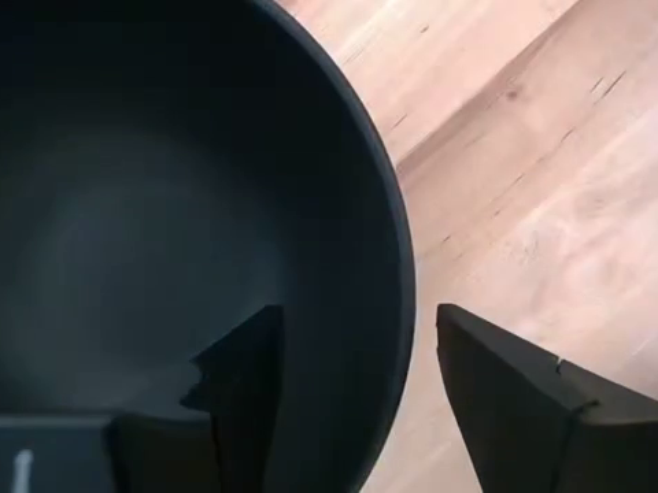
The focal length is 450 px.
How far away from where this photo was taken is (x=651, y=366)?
0.557 feet

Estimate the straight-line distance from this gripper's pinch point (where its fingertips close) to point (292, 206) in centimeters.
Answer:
4.3

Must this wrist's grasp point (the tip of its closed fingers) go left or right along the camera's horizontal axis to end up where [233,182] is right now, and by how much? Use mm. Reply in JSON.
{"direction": "left", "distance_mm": 39}

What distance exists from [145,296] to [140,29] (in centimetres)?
8.2

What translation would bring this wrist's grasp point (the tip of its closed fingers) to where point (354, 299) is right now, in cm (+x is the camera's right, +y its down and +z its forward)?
(-0.2, -0.7, 0.4)

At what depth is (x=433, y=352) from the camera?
0.545 ft

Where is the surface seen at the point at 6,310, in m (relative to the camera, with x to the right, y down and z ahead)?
(-0.105, 0.021, 0.141)

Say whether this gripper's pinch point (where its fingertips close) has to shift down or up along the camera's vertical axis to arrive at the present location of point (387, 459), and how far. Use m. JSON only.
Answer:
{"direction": "down", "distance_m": 0.061}

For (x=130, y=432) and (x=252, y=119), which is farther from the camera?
(x=252, y=119)

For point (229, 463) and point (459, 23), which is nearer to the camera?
point (229, 463)

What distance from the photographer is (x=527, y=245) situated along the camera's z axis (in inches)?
6.56

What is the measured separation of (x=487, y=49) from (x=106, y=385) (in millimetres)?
179

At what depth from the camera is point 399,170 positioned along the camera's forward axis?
0.165m

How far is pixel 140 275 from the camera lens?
0.149 metres

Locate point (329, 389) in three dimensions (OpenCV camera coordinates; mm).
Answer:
(0, 38, 116)

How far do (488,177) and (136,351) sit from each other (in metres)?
0.139

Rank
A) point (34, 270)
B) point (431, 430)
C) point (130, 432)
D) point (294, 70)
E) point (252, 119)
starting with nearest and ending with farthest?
point (130, 432) < point (294, 70) < point (252, 119) < point (34, 270) < point (431, 430)

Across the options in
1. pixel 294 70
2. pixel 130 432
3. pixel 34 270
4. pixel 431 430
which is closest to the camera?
pixel 130 432

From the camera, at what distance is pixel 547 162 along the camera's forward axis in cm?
16.6

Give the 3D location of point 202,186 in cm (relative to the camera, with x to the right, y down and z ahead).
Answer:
(-4.2, -2.0, 14.5)

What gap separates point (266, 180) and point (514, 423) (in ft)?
0.306

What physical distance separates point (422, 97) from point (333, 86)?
0.271 feet

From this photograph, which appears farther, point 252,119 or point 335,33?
point 335,33

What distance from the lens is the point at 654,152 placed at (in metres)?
0.167

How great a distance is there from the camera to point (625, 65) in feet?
0.545

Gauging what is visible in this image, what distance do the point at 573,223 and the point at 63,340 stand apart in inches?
7.31

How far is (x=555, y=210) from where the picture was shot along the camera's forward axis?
0.547 feet
